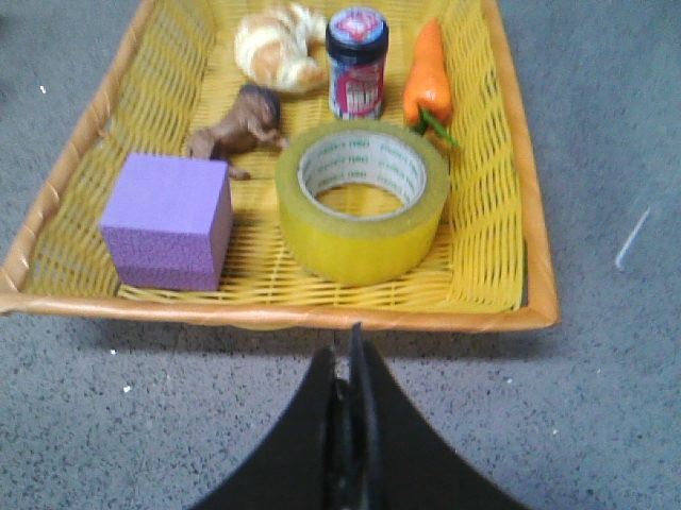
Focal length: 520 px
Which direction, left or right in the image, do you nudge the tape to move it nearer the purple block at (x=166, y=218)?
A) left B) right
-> A
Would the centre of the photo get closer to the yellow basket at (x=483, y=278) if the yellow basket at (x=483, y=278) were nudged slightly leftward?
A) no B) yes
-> B
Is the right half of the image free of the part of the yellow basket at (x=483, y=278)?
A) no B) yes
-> A
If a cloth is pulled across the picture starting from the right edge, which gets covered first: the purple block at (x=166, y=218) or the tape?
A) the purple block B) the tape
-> B
